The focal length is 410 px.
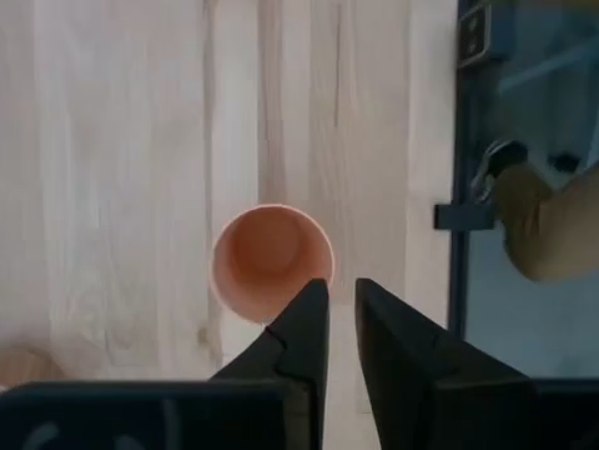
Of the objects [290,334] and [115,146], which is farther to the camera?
[115,146]

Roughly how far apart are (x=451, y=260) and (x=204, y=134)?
0.263 meters

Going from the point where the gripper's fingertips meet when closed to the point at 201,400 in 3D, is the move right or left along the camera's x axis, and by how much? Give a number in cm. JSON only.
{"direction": "left", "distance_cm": 2.0}

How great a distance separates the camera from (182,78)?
35.5 centimetres

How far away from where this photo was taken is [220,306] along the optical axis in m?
0.375

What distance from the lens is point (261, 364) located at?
0.062m

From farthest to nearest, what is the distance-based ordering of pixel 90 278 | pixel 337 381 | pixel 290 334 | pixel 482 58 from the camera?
pixel 337 381 → pixel 90 278 → pixel 482 58 → pixel 290 334

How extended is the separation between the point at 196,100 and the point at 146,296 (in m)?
0.182

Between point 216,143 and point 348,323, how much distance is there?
0.209 meters

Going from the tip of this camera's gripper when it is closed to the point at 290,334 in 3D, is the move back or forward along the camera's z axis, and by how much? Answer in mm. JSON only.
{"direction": "back", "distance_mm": 37}

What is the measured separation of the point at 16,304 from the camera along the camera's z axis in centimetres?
35.6

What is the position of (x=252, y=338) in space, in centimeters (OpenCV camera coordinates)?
(-4.4, 10.6, 38.0)

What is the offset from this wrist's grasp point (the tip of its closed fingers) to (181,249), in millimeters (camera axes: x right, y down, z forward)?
(-118, 2, 258)

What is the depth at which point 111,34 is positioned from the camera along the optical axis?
34.7 centimetres

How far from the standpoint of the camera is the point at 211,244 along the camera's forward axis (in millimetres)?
369

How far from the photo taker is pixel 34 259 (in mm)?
355

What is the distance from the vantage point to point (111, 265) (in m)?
0.362

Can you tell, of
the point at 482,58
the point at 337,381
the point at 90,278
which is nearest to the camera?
the point at 482,58

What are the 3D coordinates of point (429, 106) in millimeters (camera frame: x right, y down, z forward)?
(123, -111, 379)

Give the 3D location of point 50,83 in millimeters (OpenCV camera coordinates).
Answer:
(-212, -121, 345)

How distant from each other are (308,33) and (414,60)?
0.333 feet

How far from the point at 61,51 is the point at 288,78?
194 millimetres

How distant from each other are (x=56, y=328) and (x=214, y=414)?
395mm

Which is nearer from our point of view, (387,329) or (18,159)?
(387,329)

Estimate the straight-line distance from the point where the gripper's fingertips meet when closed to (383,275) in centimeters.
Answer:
28.9

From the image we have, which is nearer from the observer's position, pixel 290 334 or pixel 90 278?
pixel 290 334

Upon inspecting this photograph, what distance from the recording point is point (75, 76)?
34.7 cm
